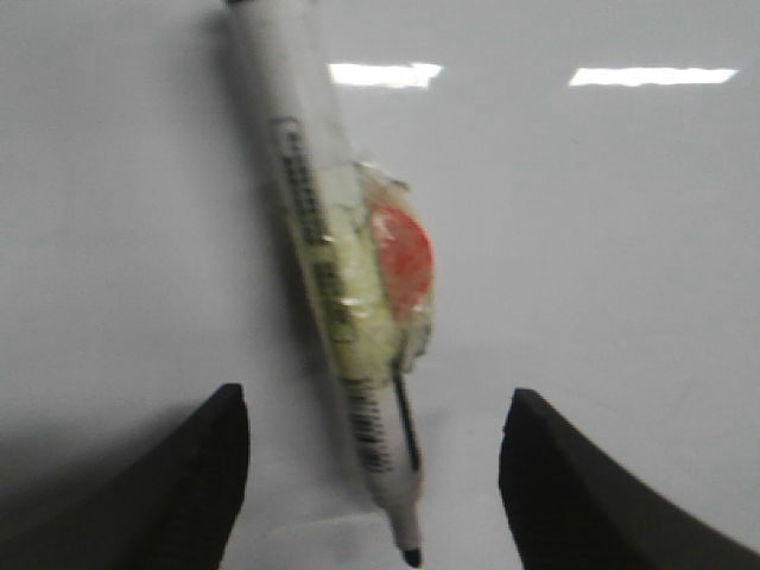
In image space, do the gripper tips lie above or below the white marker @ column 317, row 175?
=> Below.
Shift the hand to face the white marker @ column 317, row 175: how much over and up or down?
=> Left 1.1 centimeters, then up 4.9 centimeters.
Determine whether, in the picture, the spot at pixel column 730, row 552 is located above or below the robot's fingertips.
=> Below.
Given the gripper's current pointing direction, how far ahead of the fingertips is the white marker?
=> 0.9 centimeters.
